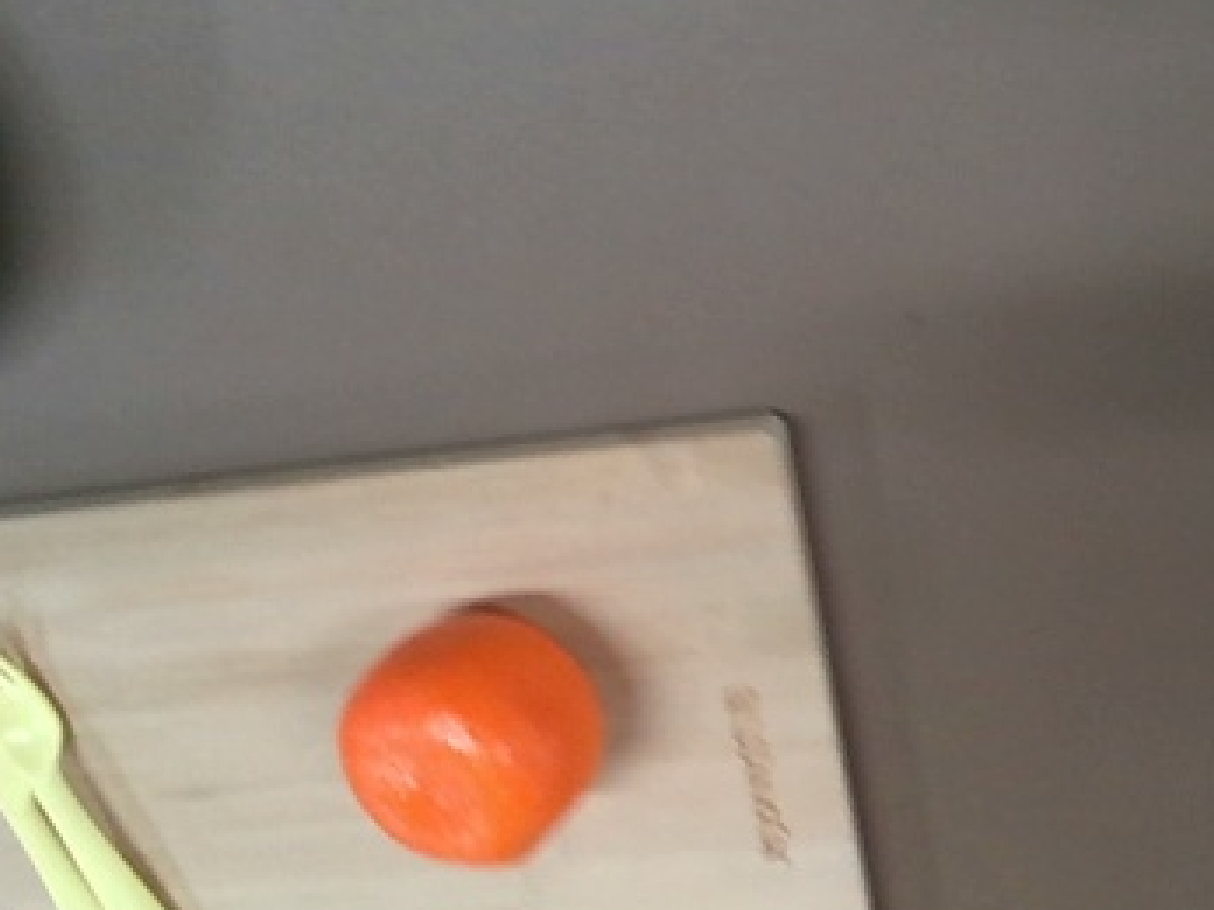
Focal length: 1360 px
How much jaw opening does the orange seen at (474, 726) require, in m?
=> I'd estimate 0.072 m.
What's the z-distance of the orange seen at (474, 726) from the camera, in m?
=> Somewhere near 0.372 m.
